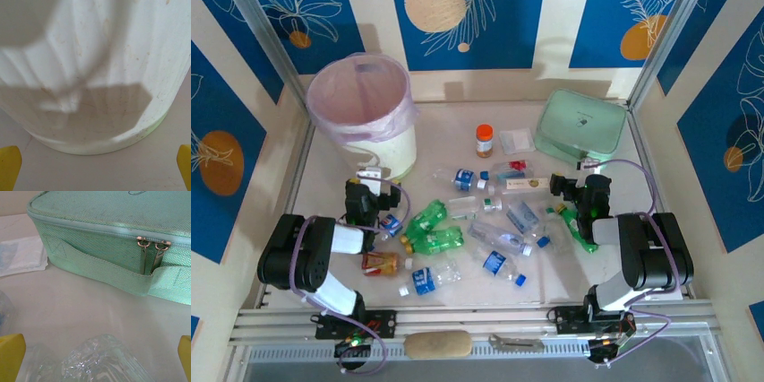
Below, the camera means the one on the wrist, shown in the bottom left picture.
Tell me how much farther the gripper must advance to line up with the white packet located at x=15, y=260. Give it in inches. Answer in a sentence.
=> The approach depth from the fingertips to the white packet located at x=15, y=260 is about 7.1 inches.
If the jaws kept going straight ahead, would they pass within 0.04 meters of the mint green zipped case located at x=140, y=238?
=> nope
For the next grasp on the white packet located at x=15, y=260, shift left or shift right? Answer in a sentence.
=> To line up with the white packet located at x=15, y=260, the gripper must shift left.
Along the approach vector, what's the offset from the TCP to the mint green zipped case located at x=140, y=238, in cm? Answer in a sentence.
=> Measured along the approach axis, the fingertips are short of the mint green zipped case located at x=140, y=238 by 6.6 centimeters.
